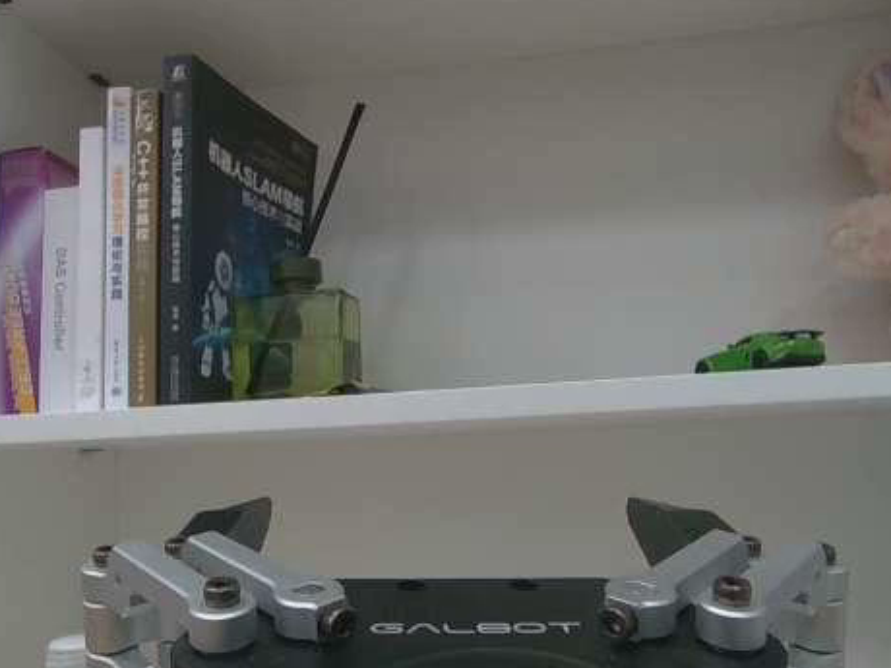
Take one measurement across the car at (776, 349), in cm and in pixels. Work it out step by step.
True size ≈ 6.6 cm
Endpoints: (706, 354), (824, 346)
Size in the image = √((824 − 706)² + (354 − 346)²) = 118 px
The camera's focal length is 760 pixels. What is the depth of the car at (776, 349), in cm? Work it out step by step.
Distance from the camera = focal length × true size / size in the image = 760 × 6.6 / 118 = 42.5 cm
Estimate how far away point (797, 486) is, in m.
0.608
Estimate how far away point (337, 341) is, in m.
0.556
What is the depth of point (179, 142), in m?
0.538
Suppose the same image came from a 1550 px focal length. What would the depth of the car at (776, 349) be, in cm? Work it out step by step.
Distance from the camera = focal length × true size / size in the image = 1550 × 6.6 / 118 = 86.7 cm
